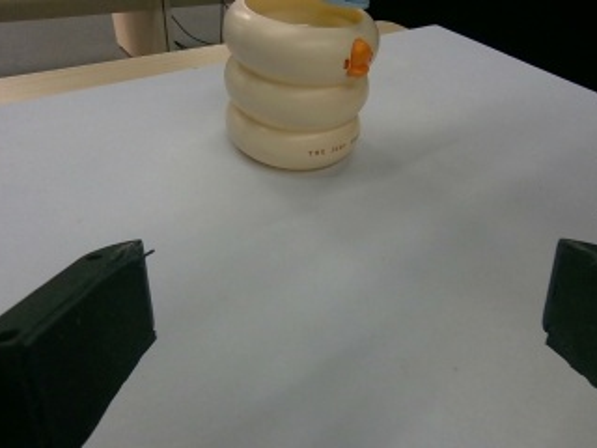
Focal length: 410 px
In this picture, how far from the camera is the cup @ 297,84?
25.5 cm

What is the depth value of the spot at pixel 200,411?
17.3 cm

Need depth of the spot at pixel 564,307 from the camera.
8.9 cm

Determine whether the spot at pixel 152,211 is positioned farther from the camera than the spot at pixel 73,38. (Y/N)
N

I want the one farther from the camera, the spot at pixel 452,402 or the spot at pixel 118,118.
The spot at pixel 118,118

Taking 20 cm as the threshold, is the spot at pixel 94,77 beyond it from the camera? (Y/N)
Y

